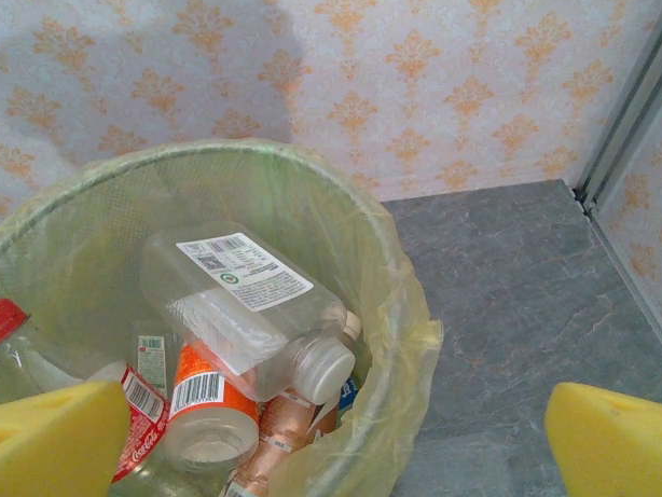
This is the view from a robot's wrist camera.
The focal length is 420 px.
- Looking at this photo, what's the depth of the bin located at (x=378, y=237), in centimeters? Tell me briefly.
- Relative to the camera, the bin located at (x=378, y=237) sits at a depth of 23.4cm.
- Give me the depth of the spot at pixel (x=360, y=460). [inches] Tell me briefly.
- The spot at pixel (x=360, y=460) has a depth from the camera of 6.7in.
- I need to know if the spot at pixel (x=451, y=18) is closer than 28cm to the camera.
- no
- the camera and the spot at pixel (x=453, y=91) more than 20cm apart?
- yes
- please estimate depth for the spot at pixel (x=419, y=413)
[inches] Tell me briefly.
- From the viewpoint of this photo, the spot at pixel (x=419, y=413) is 7.4in away.
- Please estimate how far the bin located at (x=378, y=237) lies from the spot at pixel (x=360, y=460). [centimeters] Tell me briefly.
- Straight-line distance, the bin located at (x=378, y=237) to the spot at pixel (x=360, y=460): 11.3cm.
